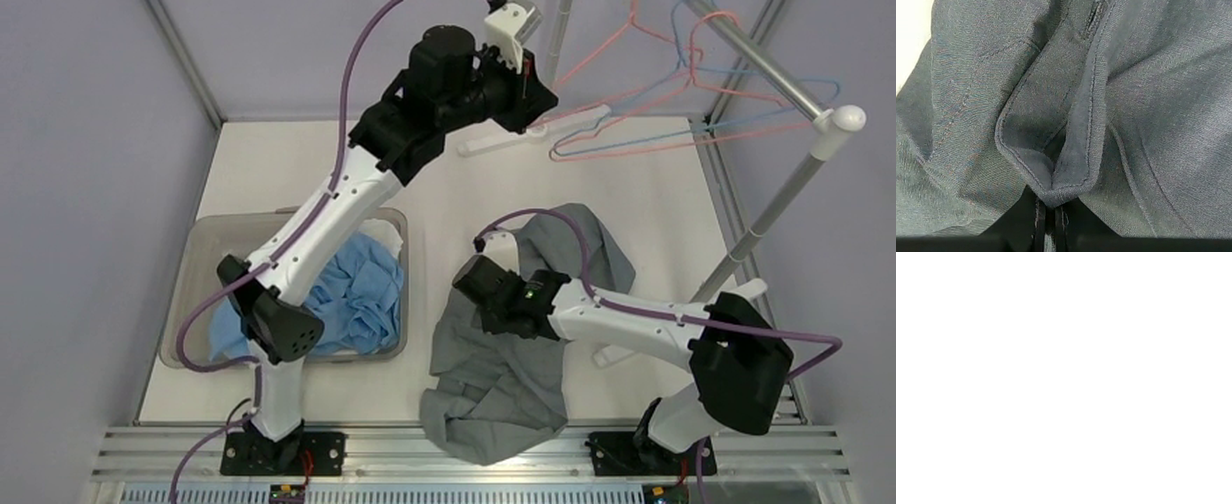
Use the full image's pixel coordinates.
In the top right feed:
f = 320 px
Prompt: please estimate depth for the grey shirt at (1181, 104)
Reply in plain English.
Response: As far as I can tell, the grey shirt at (1181, 104) is 15.4 cm from the camera.

Prompt: What distance separates the grey shirt at (1181, 104) from pixel (1100, 81)? Reply in plain English.
Response: Measured in 3D, the distance from the grey shirt at (1181, 104) to pixel (1100, 81) is 4.5 cm.

Prompt: At what distance from the camera does pixel (1100, 81) appear? Reply in plain English.
Response: From the viewpoint of this photo, pixel (1100, 81) is 13.6 cm away.

Prompt: Say the depth of pixel (1138, 189). Reply in plain English.
Response: In this image, the depth of pixel (1138, 189) is roughly 15.6 cm.

Prompt: Need depth of pixel (980, 54) from the camera. Reply in plain English.
Response: The distance from the camera to pixel (980, 54) comes out to 14.5 cm.

Prompt: Which is nearer to us in this shot, pixel (938, 159) or pixel (1048, 197)? Reply in plain English.
Response: Between pixel (938, 159) and pixel (1048, 197), the one closer to the camera is pixel (1048, 197).

Prompt: In this picture, how far from the camera is pixel (1018, 53)? Reply in plain English.
Response: Pixel (1018, 53) lies at roughly 14.6 cm from the camera.

